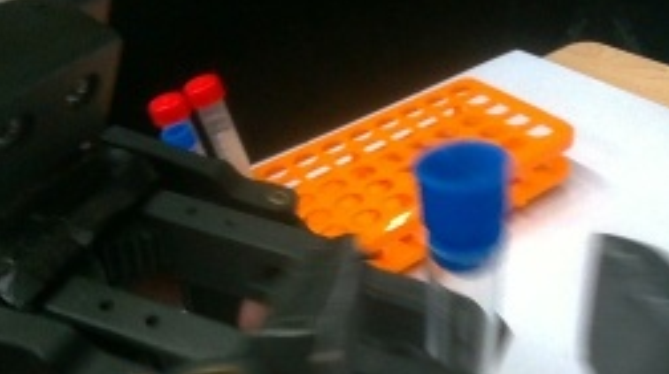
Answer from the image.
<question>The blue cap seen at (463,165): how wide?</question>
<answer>Maybe 1.1 centimetres.</answer>
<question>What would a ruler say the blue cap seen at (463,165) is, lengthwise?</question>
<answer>It comes to about 1.8 centimetres.</answer>
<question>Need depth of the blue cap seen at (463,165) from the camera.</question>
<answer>About 7.7 centimetres from the camera.</answer>
